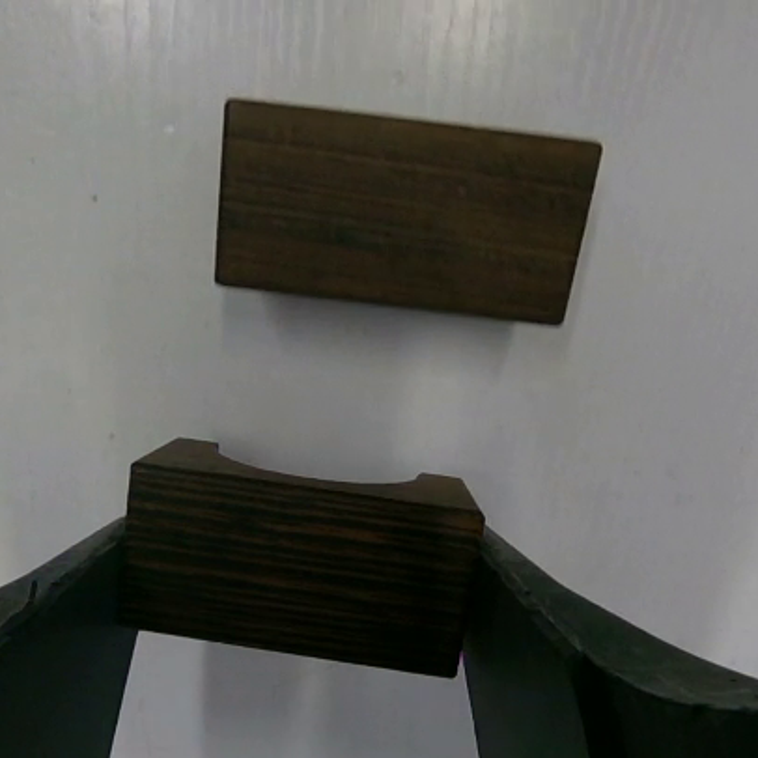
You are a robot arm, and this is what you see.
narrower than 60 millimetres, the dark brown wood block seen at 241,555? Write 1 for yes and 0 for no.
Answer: 1
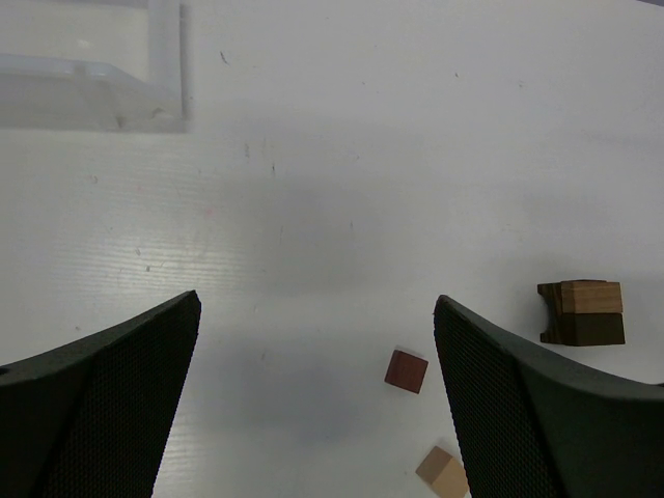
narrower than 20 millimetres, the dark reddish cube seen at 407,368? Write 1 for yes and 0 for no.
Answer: 0
